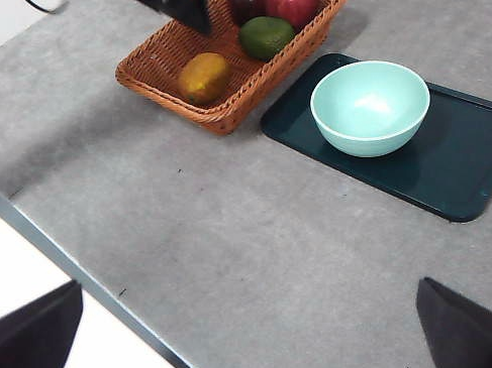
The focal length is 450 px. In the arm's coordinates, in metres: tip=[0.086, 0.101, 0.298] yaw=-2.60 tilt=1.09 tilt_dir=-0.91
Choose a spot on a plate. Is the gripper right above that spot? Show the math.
Plate: at (468, 159)
Going straight down, the gripper lands: below the image
Gap right in the image ~ 0.169 m
Gap up in the image ~ 0.271 m
Image right, in the arm's axes = (cos(yaw), sin(yaw)) = (cos(-2.60), sin(-2.60)) = (-0.857, -0.516)
Image up, in the arm's axes = (-sin(yaw), cos(yaw)) = (0.516, -0.857)
Move = gap right * image right + gap up * image up = 0.169 * (-0.857, -0.516) + 0.271 * (0.516, -0.857) = (-0.005, -0.319) m
Target = tip + move = (0.086, 0.101) + (-0.005, -0.319) = (0.081, -0.218) m
Distance to move = sqrt((-0.005)**2 + (-0.319)**2) = 0.319 m
Lined up (within 0.02 m)? 0.319 >= 0.02, so no
